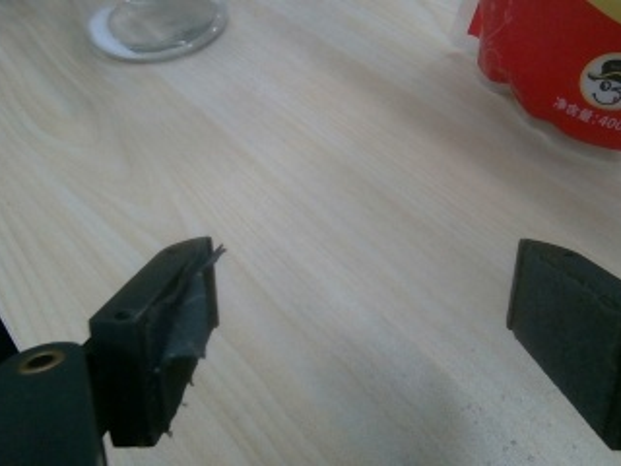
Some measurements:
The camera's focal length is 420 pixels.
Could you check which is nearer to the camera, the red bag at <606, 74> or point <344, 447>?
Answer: Point <344, 447>.
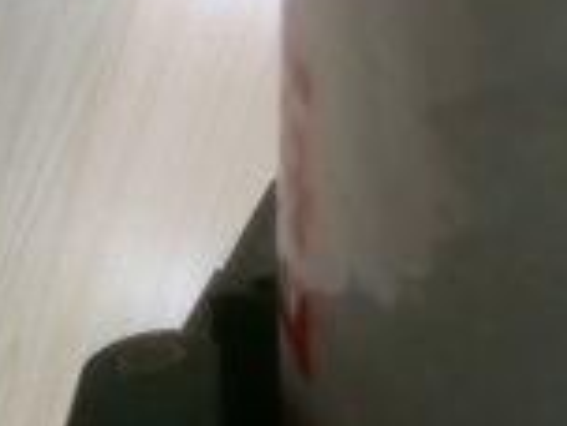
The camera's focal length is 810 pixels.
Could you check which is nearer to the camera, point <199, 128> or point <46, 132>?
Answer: Point <46, 132>.
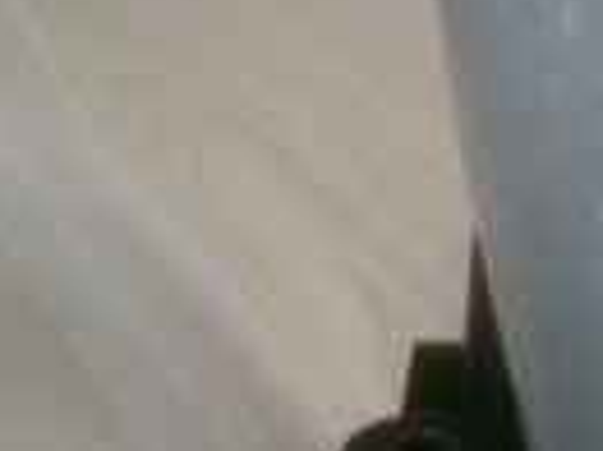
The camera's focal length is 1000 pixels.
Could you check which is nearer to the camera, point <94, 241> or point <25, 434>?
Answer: Point <25, 434>.
